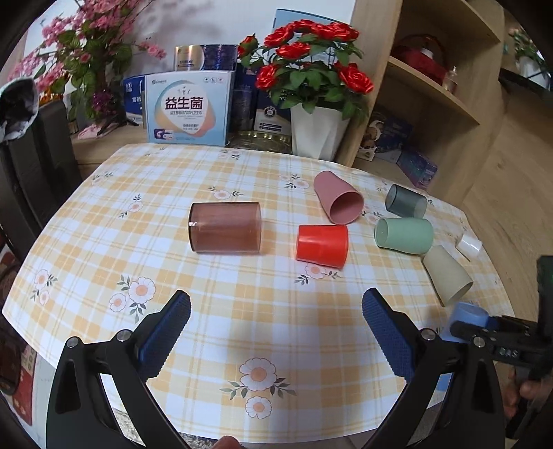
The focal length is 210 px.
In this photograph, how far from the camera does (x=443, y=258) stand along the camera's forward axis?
29.8 centimetres

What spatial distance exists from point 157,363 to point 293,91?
0.520 metres

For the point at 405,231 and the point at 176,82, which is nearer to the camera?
the point at 405,231

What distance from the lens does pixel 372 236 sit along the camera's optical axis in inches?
15.00

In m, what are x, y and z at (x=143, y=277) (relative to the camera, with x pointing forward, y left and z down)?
(0.239, 0.176, 0.064)

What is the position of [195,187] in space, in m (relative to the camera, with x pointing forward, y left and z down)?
(0.394, 0.157, -0.083)

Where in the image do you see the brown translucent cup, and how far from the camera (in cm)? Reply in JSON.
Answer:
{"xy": [225, 228], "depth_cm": 25.6}

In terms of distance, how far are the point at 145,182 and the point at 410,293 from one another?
54.9 centimetres

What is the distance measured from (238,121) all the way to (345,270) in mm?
624

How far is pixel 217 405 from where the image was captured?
0.502 ft

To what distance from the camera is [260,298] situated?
25.5 centimetres

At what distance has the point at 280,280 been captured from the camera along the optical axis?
280 millimetres

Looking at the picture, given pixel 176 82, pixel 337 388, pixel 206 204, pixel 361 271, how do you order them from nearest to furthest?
pixel 337 388, pixel 206 204, pixel 361 271, pixel 176 82

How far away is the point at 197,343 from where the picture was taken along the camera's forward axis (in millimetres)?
198

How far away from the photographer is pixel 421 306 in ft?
0.911

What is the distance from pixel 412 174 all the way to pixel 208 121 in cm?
77.5

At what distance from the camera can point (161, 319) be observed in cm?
7.9

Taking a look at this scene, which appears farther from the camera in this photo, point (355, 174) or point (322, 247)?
point (355, 174)

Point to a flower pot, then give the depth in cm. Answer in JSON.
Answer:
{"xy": [316, 131], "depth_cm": 49.7}
